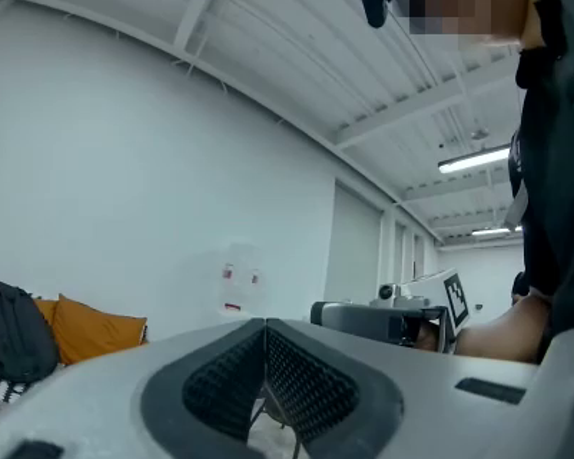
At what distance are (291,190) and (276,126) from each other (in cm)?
67.1

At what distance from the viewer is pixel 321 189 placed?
90.94 inches

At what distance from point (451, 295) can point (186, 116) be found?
1.824 meters

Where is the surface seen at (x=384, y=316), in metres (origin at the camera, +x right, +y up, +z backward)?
(0.079, -0.071, -0.165)

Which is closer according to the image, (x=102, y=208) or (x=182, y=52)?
(x=102, y=208)

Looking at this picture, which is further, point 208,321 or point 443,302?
point 208,321

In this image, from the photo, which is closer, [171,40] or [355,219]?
[171,40]

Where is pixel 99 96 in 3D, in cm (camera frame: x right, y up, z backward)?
(-129.0, 92.5, -101.7)

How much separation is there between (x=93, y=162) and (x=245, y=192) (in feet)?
3.697

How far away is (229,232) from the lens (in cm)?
159.4

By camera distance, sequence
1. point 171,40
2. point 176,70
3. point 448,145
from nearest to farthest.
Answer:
point 171,40
point 176,70
point 448,145

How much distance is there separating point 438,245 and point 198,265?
558.6cm

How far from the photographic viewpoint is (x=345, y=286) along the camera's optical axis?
8.567ft

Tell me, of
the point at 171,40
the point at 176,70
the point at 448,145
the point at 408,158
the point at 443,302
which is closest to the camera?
the point at 443,302

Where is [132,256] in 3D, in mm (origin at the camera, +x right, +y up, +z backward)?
(-955, -183, -1147)

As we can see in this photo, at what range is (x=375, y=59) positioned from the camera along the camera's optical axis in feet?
4.517

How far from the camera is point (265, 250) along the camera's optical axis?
1779mm

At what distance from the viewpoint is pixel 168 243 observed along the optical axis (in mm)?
1297

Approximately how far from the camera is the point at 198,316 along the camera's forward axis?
4.499 feet

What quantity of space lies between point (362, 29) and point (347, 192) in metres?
1.944

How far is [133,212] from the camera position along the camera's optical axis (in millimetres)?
1170

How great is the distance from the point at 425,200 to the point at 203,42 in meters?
3.599

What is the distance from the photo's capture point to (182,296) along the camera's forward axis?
1.321 m
